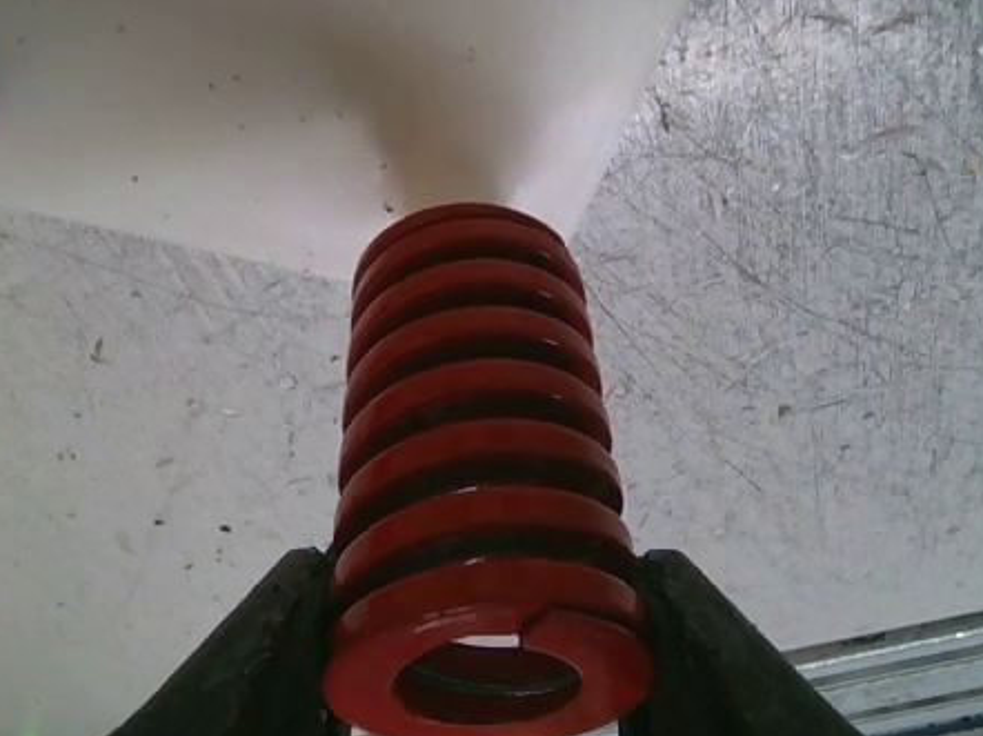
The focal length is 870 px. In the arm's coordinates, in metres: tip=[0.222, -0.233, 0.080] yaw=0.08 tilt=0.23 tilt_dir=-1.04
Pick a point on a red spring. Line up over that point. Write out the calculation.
Red spring: at (488, 625)
Where the gripper would land: (496, 598)
Gap right in the picture ≈ -0.002 m
Gap up in the picture ≈ 0.015 m, ignoring height (the point only appears below the landing spot because of the viewpoint)
Picture right, in the arm's axes = (cos(yaw), sin(yaw)) = (cos(0.08), sin(0.08)) = (0.997, 0.080)
Picture up, in the arm's axes = (-sin(yaw), cos(yaw)) = (-0.080, 0.997)
Move = gap right · picture right + gap up · picture up = -0.002 · (0.997, 0.080) + 0.015 · (-0.080, 0.997) = (-0.003, 0.015) m
Target = tip + move = (0.222, -0.233) + (-0.003, 0.015) = (0.219, -0.218) m
Distance to move = √((-0.003)² + 0.015²) = 0.015 m
Lined up before moving (within 0.02 m)? 0.015 < 0.02, so yes
